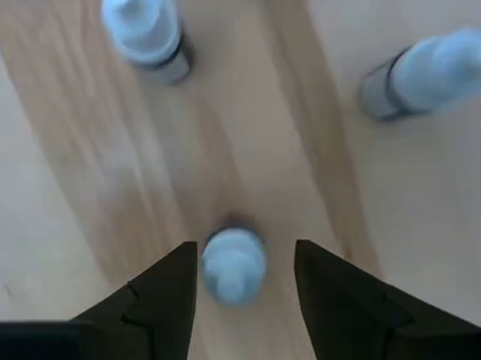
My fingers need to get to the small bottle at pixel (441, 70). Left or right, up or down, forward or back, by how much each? Measured from the fingertips in the gripper frame, the small bottle at pixel (441, 70) lies 4.1 cm to the right, 5.6 cm up and 1.2 cm back.
